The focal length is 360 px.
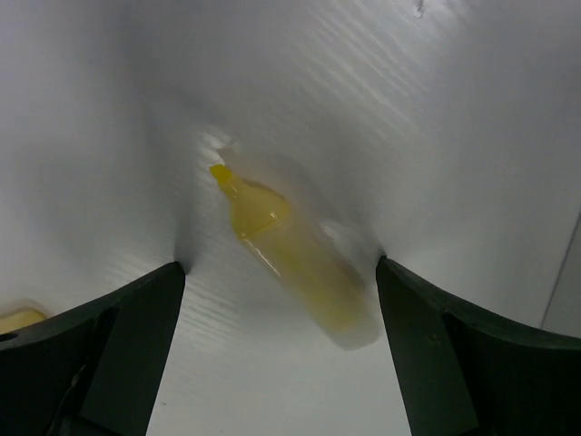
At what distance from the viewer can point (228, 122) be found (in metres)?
0.118

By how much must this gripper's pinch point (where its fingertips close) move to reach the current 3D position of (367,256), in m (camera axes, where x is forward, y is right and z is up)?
(0.002, 0.037, 0.004)

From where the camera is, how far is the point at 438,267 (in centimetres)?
15.6

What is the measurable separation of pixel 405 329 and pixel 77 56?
13.0cm

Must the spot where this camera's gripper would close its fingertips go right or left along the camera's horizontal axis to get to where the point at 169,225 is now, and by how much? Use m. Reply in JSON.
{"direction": "left", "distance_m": 0.044}

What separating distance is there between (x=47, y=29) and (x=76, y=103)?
0.069 feet

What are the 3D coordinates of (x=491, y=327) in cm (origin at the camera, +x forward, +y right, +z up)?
(7.7, 4.3, -2.3)

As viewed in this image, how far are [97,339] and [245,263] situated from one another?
76 millimetres

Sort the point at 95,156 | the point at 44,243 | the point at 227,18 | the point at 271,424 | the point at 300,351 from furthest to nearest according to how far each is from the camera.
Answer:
the point at 271,424, the point at 300,351, the point at 44,243, the point at 95,156, the point at 227,18

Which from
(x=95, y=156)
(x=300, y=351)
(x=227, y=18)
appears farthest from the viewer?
(x=300, y=351)

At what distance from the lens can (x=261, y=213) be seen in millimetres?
132

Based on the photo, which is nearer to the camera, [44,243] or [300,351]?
[44,243]

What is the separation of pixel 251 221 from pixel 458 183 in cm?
7.8

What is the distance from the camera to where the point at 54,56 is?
10.6cm

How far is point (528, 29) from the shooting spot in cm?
10.3

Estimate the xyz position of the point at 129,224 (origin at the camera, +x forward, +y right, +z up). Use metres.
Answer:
(0.142, -0.065, -0.002)

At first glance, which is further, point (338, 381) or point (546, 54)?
point (338, 381)

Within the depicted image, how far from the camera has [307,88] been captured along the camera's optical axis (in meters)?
0.112

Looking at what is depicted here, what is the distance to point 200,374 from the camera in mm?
202

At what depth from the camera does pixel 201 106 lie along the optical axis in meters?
0.115

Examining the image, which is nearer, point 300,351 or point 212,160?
point 212,160

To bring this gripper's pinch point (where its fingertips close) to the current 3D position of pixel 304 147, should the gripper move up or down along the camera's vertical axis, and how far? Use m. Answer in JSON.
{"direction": "up", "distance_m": 0.044}

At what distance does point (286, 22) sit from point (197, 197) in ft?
0.221

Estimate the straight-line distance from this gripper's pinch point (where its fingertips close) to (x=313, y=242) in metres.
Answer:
0.018

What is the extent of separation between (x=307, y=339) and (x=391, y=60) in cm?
13.5

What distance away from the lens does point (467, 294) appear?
0.166m

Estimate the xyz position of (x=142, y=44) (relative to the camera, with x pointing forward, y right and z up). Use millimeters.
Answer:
(105, -44, 52)
